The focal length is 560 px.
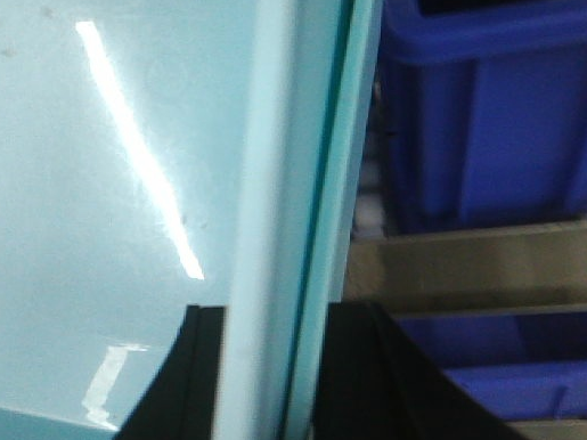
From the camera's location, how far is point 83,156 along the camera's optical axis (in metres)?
0.19

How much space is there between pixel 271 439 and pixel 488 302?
354 millimetres

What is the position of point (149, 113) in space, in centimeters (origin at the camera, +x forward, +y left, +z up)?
(18.4, 4.8, 3.5)

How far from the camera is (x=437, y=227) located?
1.281 ft

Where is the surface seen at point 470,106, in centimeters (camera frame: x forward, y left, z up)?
(29.9, -9.3, 6.0)

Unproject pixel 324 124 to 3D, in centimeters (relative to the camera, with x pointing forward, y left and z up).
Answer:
(9.7, -0.5, 1.7)

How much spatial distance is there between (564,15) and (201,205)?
0.18 meters

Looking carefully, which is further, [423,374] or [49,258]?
[49,258]

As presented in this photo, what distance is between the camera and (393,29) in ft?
0.82

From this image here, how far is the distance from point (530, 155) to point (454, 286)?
109mm

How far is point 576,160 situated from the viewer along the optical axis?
33.2 cm

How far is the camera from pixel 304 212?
9.1 centimetres

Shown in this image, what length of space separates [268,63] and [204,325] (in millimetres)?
48

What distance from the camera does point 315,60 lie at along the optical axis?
85mm

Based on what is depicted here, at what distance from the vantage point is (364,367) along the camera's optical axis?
3.51 inches

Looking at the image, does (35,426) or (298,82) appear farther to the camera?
(35,426)

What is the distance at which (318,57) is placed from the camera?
8.6cm

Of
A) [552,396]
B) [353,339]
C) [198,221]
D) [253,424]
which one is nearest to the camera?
[253,424]

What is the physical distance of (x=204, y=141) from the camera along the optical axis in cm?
18.3

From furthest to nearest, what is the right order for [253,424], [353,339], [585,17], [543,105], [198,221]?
[543,105] > [585,17] > [198,221] > [353,339] > [253,424]

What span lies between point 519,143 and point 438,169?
47mm

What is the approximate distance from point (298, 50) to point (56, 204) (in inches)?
5.87

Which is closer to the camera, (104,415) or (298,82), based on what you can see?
(298,82)
